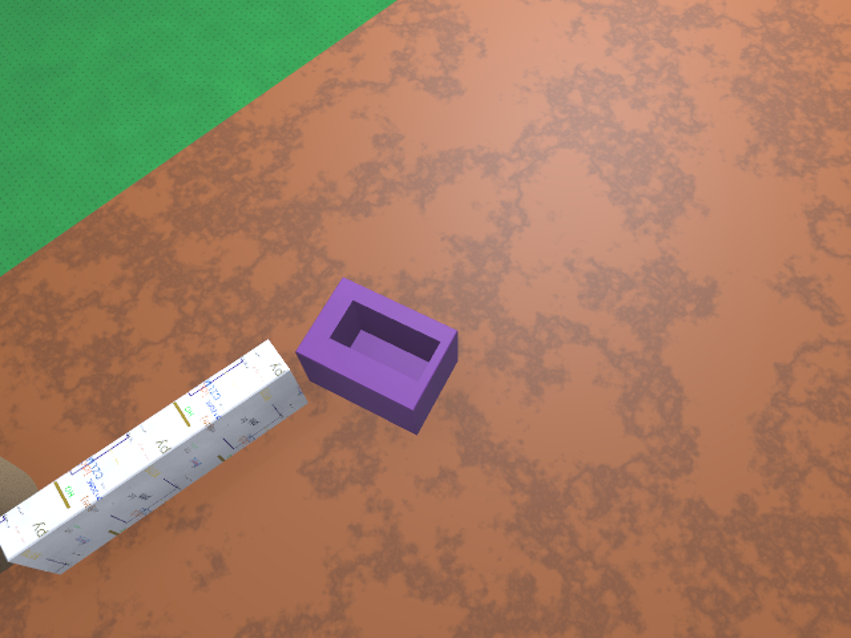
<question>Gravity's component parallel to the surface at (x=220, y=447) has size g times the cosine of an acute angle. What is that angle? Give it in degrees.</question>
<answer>0 deg.</answer>
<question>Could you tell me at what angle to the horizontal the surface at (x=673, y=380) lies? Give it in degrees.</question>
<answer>0 deg.</answer>
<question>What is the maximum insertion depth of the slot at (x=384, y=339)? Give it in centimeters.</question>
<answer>4 cm.</answer>
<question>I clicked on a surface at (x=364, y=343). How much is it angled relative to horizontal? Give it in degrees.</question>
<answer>0 deg.</answer>
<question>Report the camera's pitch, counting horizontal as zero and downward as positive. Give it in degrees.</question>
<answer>66 deg.</answer>
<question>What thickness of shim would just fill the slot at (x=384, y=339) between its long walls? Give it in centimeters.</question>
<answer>3 cm.</answer>
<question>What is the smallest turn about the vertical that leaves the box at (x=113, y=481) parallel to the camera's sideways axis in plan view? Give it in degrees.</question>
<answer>37 deg.</answer>
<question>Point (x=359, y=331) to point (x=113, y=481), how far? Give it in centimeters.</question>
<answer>16 cm.</answer>
